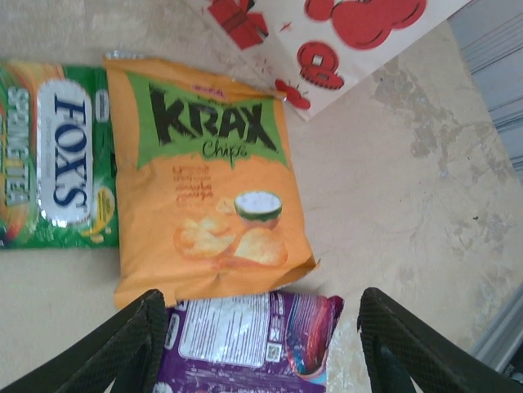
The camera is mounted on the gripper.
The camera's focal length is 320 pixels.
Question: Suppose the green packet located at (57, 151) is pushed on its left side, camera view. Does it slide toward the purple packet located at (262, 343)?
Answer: yes

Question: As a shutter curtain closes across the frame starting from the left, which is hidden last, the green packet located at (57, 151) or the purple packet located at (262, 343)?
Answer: the purple packet

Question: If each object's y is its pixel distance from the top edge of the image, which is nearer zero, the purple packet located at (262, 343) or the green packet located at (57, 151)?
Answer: the green packet

